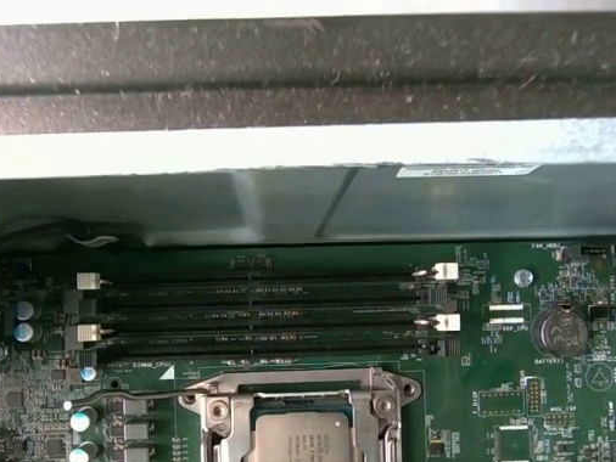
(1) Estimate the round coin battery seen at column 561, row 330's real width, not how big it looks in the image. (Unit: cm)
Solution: About 2.4 centimeters.
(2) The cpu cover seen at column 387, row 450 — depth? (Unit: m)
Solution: 0.201 meters.
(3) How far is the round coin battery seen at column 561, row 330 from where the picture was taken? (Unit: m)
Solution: Its depth is about 0.205 meters.
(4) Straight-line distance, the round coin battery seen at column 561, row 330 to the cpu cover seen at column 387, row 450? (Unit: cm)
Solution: About 9.1 centimeters.
